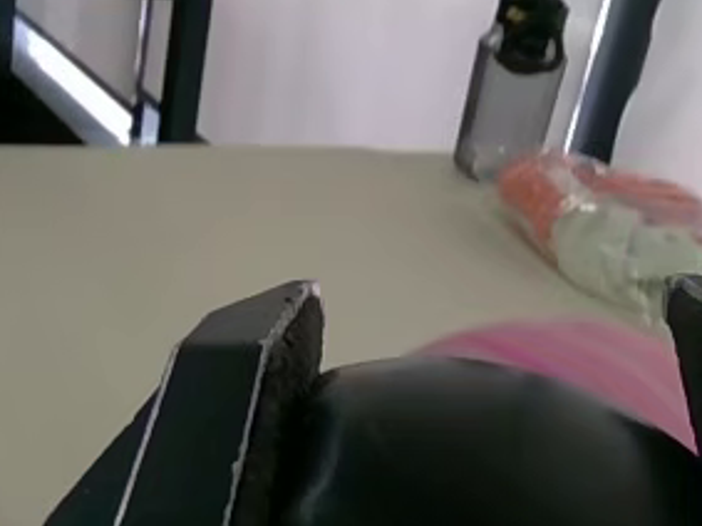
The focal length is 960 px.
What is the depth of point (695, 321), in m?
0.088
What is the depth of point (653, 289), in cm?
70.8
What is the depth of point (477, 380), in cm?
7.9
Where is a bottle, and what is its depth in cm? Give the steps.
Pixel: (517, 73)
Endpoints: (474, 64), (559, 83)
Size in the image = √((559 − 474)² + (83 − 64)²) = 87 px
Real size ≈ 8.4 cm
Distance = focal length × real size / size in the image = 960 × 8.4 / 87 = 92.7 cm
